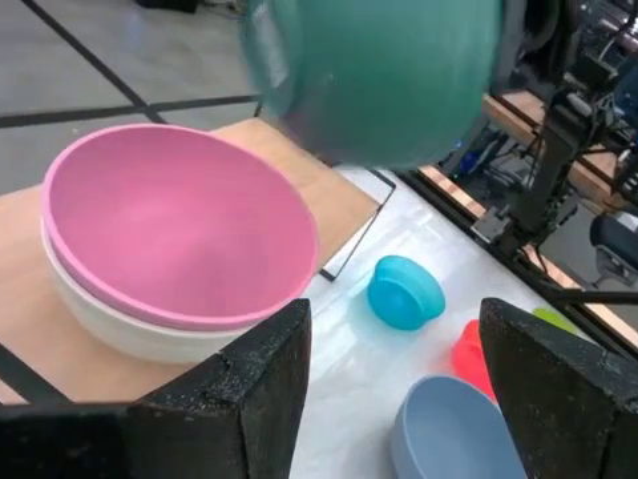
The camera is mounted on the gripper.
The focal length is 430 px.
I'd like to know which is nearer the camera: the white bowl at (128, 326) or the spot at pixel (285, 274). the white bowl at (128, 326)
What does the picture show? A wrist or gripper camera view of black gripper fingers near colourful bowls and cups, with robotic-looking equipment in the background.
Identify whichever of the spot at pixel (318, 333) and the spot at pixel (130, 27) lies farther from the camera. the spot at pixel (130, 27)
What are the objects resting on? They are on a white tabletop, partly covered by a light wooden board.
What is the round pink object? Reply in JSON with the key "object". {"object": "bowl"}
